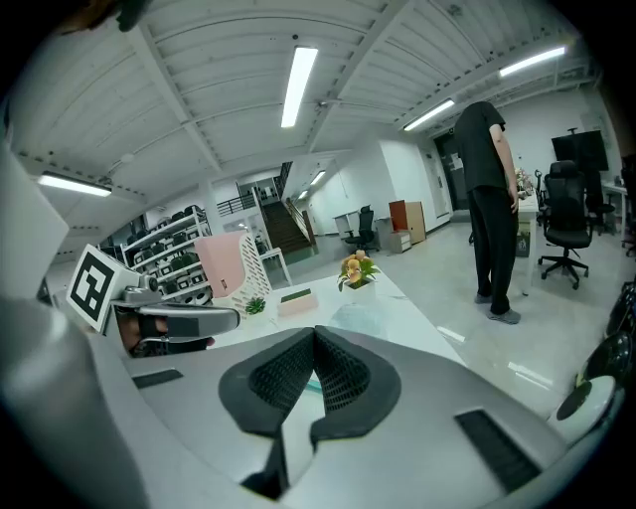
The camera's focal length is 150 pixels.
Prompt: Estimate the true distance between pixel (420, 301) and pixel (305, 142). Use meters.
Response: Approximately 3.73 metres.

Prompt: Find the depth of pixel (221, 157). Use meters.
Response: Approximately 2.45 metres.

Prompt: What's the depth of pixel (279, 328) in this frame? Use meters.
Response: Approximately 0.41 metres.

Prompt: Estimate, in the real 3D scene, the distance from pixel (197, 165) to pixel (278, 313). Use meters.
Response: Approximately 3.46 metres.

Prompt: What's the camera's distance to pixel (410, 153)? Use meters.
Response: Approximately 2.89 metres.

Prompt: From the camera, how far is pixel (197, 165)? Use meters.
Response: Approximately 2.29 metres.

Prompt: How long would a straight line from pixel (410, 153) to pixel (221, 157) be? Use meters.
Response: Approximately 4.27 metres.

